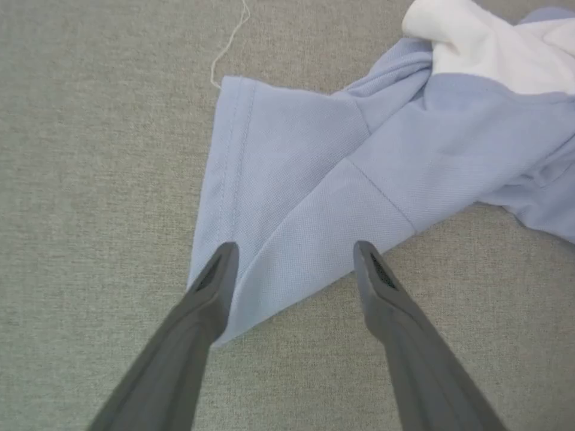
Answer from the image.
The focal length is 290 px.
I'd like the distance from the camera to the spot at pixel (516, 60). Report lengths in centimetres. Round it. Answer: It's about 14 centimetres away.
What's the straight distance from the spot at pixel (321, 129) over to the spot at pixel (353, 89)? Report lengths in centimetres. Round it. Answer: That's roughly 3 centimetres.
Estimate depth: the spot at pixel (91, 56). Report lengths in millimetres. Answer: I'd estimate 169 millimetres.
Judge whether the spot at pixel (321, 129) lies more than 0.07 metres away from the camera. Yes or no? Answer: Yes
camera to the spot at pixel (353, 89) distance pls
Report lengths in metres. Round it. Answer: I'd estimate 0.16 metres.
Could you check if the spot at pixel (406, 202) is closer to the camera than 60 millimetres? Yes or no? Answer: No
